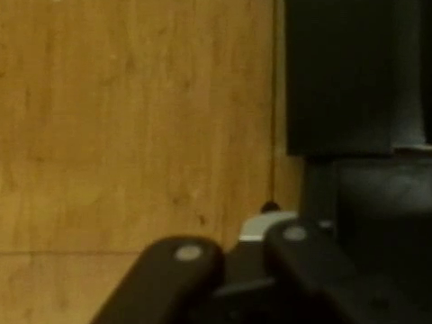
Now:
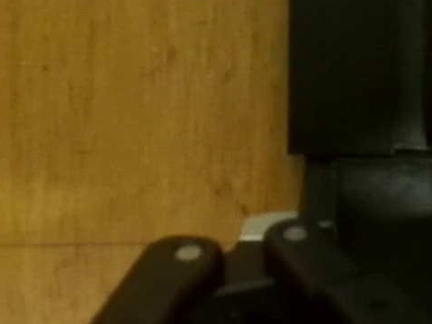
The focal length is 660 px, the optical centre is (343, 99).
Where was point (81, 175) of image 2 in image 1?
[37, 184]
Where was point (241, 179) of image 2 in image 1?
[200, 189]
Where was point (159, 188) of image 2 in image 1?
[117, 197]
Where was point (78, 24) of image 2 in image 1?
[36, 31]
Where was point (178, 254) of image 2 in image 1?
on the gripper
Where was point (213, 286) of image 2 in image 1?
on the gripper
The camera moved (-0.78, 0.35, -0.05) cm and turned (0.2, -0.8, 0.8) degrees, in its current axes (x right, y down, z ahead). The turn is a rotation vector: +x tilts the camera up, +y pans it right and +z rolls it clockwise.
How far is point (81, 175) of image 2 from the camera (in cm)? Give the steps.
Match in image 1: (37, 184)
Lens distortion: small
With the camera's turn undone = (37, 184) rotated by (-0.2, 0.8, -0.8) degrees = (49, 190)
Parallax in x = 49 - 81 = -32 px
Pixels from centre = 49 - 343 = -294 px
Depth = (focal length * move right - pixels from centre * move ahead) / parallax = (660 * (-0.78) - (-294) * (-0.05)) / (-32) = (-514.8 - 14.7) / (-32) = -529.5 / (-32) = 16.5 cm
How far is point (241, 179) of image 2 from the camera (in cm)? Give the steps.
Match in image 1: (200, 189)
Lens distortion: small
With the camera's turn undone = (200, 189) rotated by (-0.2, 0.8, -0.8) degrees = (211, 193)
Parallax in x = 211 - 241 = -30 px
Pixels from centre = 211 - 343 = -132 px
Depth = (focal length * move right - pixels from centre * move ahead) / parallax = (660 * (-0.78) - (-132) * (-0.05)) / (-30) = (-514.8 - 6.6) / (-30) = -521.4 / (-30) = 17.4 cm
